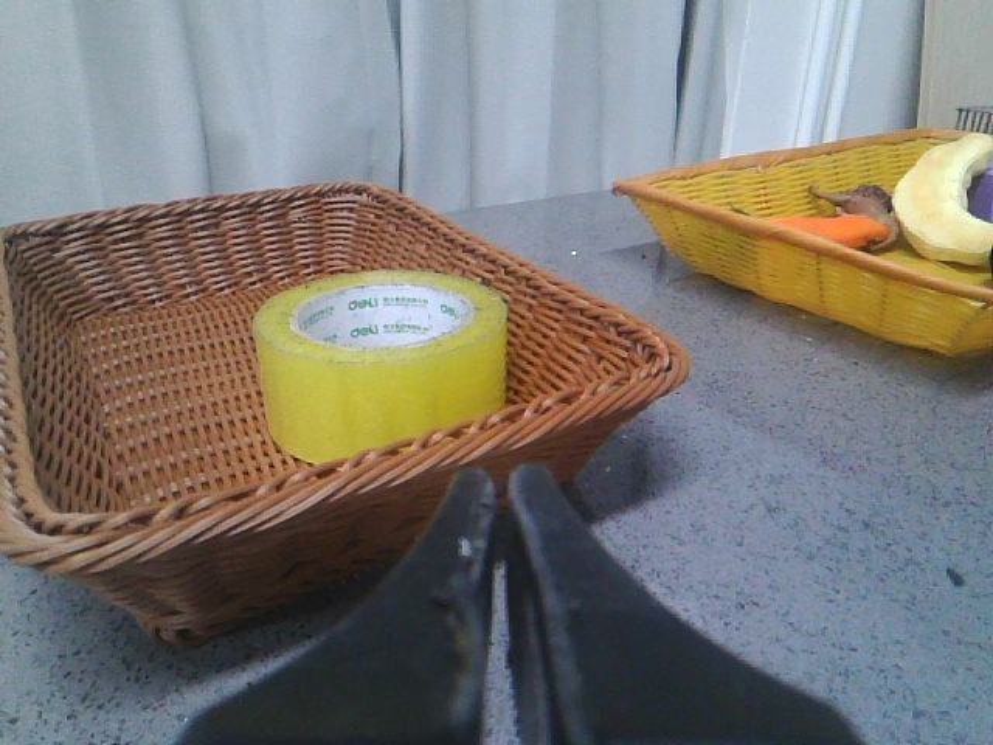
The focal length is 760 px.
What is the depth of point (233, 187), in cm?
64.4
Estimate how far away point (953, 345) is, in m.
0.418
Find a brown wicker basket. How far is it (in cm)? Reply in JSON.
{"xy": [135, 516], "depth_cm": 20.0}
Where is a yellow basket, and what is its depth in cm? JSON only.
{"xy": [708, 210], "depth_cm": 49.5}
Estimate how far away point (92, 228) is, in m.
0.453
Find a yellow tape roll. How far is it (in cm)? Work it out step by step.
Position in the image: (374, 357)
Endpoints: (261, 382), (504, 333)
Size in pixels = √((504 − 261)² + (382 − 333)²) = 248 px
True size ≈ 10.3 cm
Depth = focal length × true size / size in pixels = 760 × 10.3 / 248 = 31.6 cm
